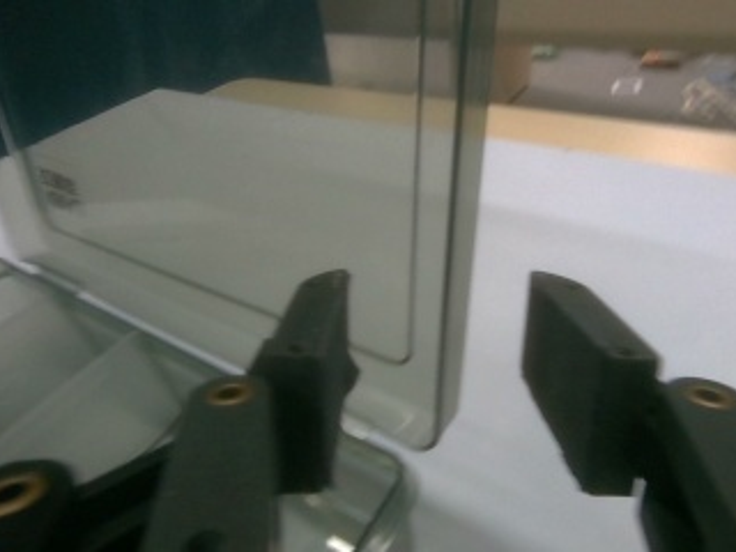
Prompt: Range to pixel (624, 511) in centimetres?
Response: approx. 13.3cm

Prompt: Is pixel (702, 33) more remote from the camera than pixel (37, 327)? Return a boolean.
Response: true

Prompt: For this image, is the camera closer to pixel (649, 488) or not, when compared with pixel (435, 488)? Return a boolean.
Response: true

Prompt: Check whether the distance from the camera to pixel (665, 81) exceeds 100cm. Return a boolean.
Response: true

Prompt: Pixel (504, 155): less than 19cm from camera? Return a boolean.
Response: false

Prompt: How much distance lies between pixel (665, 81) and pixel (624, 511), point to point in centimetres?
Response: approx. 220.6cm

